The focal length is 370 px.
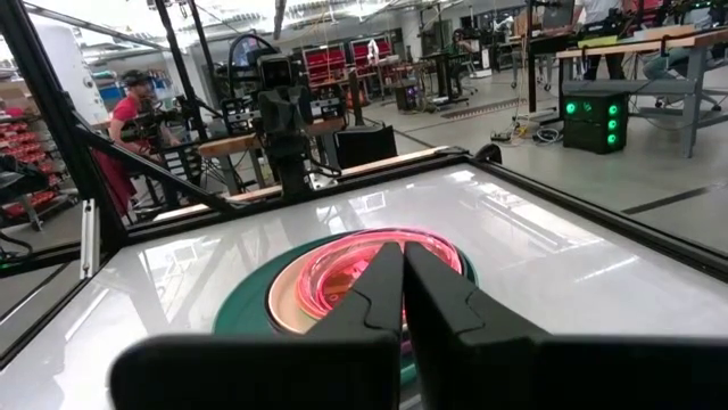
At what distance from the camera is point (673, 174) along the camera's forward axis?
253.4 centimetres

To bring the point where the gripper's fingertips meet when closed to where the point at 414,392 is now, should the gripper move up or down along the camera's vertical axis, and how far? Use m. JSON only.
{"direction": "down", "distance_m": 0.115}

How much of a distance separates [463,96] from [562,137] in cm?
192.9

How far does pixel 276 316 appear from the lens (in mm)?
330

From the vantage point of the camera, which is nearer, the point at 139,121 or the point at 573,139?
the point at 139,121

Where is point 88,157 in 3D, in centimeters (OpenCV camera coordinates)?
(-50.9, -9.0, 67.3)

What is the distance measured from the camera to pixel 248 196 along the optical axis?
0.80m

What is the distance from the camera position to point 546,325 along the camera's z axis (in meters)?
0.32

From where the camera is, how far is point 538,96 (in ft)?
15.24

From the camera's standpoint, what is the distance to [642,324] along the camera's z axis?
30.4 cm

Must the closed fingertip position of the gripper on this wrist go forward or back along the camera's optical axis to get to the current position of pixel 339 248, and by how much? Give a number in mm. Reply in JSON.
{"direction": "forward", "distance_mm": 303}

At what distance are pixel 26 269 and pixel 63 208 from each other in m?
4.40

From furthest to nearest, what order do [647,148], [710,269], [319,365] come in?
1. [647,148]
2. [710,269]
3. [319,365]

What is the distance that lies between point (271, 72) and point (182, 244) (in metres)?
0.35

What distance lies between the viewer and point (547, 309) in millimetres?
340

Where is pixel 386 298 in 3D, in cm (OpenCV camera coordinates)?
(0.4, 1.8, 7.1)

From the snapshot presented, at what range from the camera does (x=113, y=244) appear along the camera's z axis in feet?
2.36

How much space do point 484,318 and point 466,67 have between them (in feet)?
18.62

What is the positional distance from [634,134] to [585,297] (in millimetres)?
3955

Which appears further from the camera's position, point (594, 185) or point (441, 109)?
point (441, 109)

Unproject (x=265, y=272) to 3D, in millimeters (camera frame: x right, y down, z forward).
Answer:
(-111, 74, 417)

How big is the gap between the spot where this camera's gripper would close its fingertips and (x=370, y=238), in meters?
0.32

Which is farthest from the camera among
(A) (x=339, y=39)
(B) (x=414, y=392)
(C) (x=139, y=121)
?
(A) (x=339, y=39)

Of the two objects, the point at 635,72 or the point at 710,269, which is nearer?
the point at 710,269

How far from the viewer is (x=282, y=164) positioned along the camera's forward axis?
2.395 feet

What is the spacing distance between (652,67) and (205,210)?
384.2cm

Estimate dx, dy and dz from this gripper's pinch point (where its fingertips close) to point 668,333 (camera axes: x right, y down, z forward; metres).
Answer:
(0.231, 0.082, 0.182)
